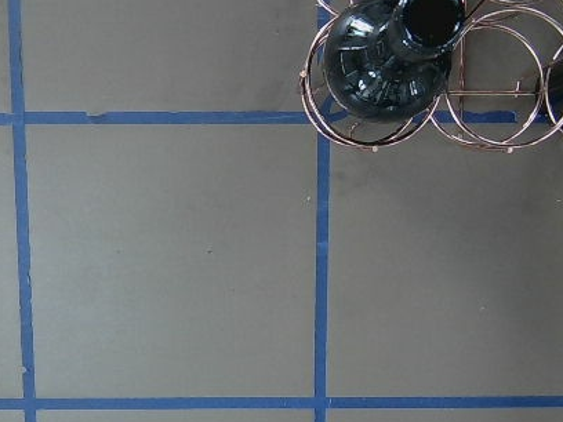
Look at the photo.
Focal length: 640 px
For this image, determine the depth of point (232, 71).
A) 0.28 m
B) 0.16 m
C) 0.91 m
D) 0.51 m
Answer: D
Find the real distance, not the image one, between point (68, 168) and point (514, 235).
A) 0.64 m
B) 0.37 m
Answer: B
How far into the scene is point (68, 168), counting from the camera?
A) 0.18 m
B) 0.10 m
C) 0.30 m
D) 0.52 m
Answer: D
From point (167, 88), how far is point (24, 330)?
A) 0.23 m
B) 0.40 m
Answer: A
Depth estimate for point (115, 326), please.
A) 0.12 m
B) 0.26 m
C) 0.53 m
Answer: C
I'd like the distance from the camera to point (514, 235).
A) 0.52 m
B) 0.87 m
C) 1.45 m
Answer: A
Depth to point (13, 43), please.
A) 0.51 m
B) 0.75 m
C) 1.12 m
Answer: A
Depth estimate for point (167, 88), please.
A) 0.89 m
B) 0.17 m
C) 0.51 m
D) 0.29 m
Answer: C
